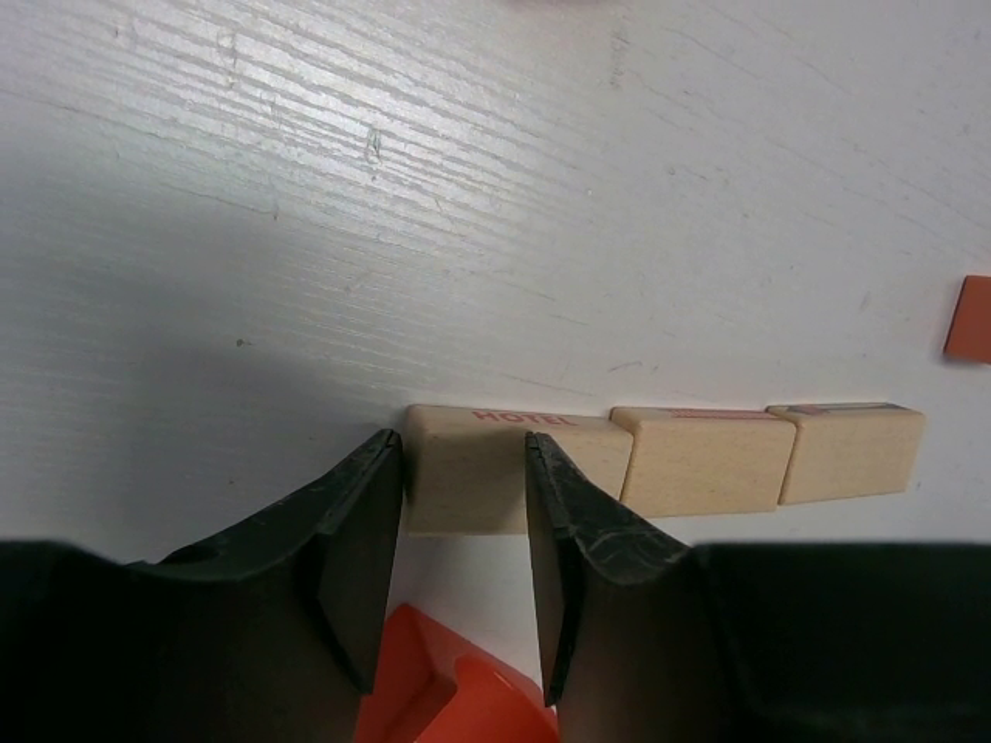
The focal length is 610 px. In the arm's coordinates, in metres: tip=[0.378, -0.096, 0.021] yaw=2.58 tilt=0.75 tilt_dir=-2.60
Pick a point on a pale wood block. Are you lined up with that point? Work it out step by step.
Pale wood block: at (466, 486)
Going straight down, the gripper lands at: (461, 445)
Error right in the image ~ -0.001 m
Error up in the image ~ -0.009 m
Image right, in the arm's axes = (cos(yaw), sin(yaw)) = (cos(2.58), sin(2.58)) = (-0.846, 0.533)
Image up, in the arm's axes = (-sin(yaw), cos(yaw)) = (-0.533, -0.846)
Move = error right * image right + error up * image up = -0.001 * (-0.846, 0.533) + (-0.009) * (-0.533, -0.846) = (0.006, 0.007) m
Target = tip + move = (0.378, -0.096) + (0.006, 0.007) = (0.384, -0.089) m
Length of the move = sqrt(0.006**2 + 0.007**2) = 0.009 m
Lined up (within 0.02 m)? 0.009 < 0.02, so yes
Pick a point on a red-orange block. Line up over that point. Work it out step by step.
Red-orange block: at (968, 341)
Going straight down, the gripper lands at: (461, 445)
Error right in the image ~ 0.190 m
Error up in the image ~ 0.015 m
Image right, in the arm's axes = (cos(yaw), sin(yaw)) = (cos(2.58), sin(2.58)) = (-0.846, 0.533)
Image up, in the arm's axes = (-sin(yaw), cos(yaw)) = (-0.533, -0.846)
Move = error right * image right + error up * image up = 0.190 * (-0.846, 0.533) + 0.015 * (-0.533, -0.846) = (-0.169, 0.089) m
Target = tip + move = (0.378, -0.096) + (-0.169, 0.089) = (0.209, -0.007) m
Length of the move = sqrt((-0.169)**2 + 0.089**2) = 0.191 m
Lined up to begin with (within 0.02 m)? 0.191 >= 0.02, so no
